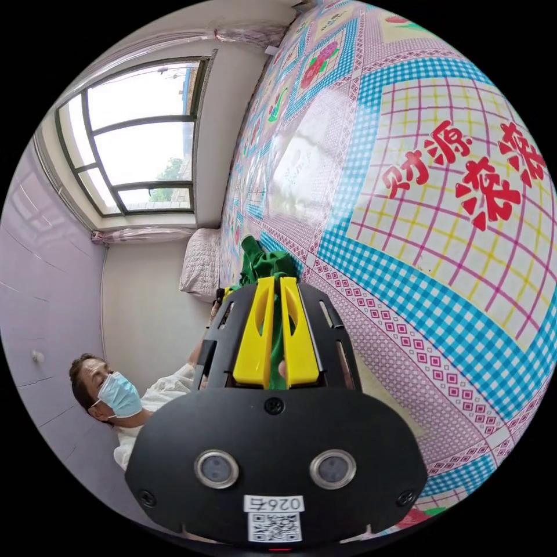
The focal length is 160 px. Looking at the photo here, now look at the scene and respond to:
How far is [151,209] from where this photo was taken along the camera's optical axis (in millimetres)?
2132

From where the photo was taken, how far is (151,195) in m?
1.908

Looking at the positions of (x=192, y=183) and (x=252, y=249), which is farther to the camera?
(x=192, y=183)

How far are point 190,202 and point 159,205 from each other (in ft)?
1.932

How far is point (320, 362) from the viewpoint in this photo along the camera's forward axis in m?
0.065

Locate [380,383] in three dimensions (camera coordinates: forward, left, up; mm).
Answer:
(131, -105, -105)

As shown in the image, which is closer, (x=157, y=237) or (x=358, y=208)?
(x=358, y=208)

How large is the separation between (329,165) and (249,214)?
0.546m

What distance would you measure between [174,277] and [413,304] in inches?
127.66

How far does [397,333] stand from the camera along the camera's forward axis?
0.123 m

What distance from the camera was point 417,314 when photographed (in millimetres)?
105

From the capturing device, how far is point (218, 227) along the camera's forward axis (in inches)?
104.60

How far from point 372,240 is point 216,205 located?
2.513 metres

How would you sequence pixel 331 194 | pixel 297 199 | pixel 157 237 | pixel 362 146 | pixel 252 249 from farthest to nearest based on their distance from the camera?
pixel 157 237 → pixel 252 249 → pixel 297 199 → pixel 331 194 → pixel 362 146

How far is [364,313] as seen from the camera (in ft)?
0.528

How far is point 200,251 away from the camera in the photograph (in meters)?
2.418

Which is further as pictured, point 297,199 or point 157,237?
point 157,237

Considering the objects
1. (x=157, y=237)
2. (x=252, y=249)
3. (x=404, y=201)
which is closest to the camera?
(x=404, y=201)

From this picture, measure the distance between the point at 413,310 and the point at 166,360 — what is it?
11.145 ft

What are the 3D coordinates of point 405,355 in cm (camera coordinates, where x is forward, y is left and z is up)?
(11.1, -11.3, -6.6)

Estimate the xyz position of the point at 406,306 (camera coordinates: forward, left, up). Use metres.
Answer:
(0.116, -0.111, -0.021)

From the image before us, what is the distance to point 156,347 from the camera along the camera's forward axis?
90.62 inches

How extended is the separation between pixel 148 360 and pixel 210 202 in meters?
2.922
